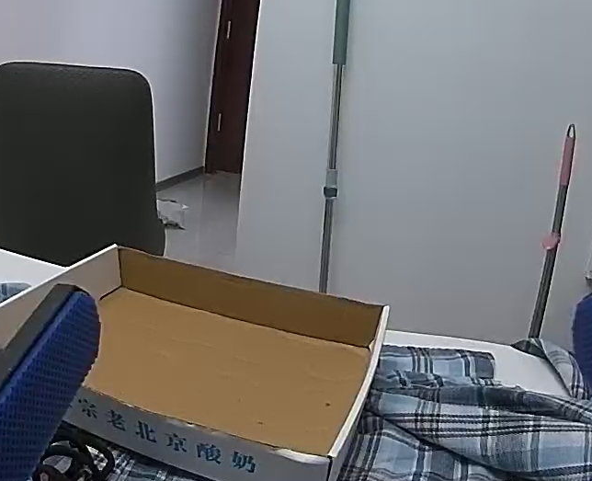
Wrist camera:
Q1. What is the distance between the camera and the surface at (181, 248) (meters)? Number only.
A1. 2.80

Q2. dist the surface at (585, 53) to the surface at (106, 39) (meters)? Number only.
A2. 2.43

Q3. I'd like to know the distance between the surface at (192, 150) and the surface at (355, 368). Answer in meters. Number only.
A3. 3.88

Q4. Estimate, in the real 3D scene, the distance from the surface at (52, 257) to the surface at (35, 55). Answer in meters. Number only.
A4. 1.54

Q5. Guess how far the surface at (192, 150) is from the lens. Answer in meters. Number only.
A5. 4.13

